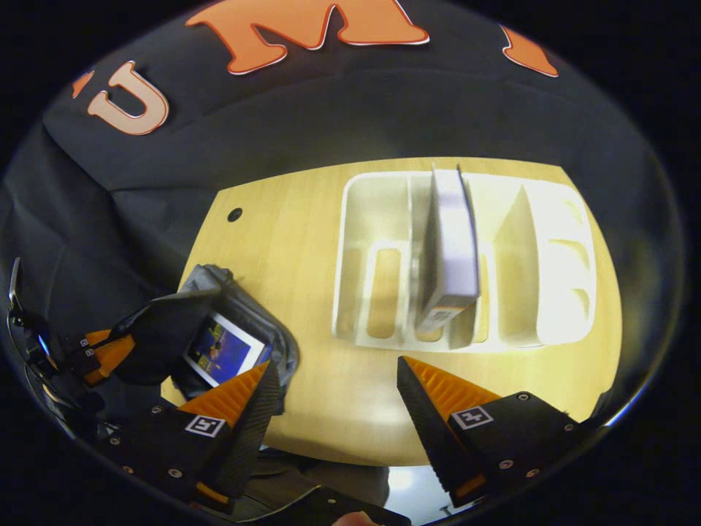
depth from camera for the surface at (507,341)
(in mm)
Looks like 288 mm.

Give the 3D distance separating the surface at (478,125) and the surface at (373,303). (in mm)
515 mm

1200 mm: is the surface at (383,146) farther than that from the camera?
No.

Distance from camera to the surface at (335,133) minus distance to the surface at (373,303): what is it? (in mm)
Around 73 mm deeper.

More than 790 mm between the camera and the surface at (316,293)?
No.

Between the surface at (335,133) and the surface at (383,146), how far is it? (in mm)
Approximately 125 mm.

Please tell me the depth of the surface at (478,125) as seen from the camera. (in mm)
Its depth is about 393 mm.

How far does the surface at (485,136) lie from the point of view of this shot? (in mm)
Estimated at 422 mm.

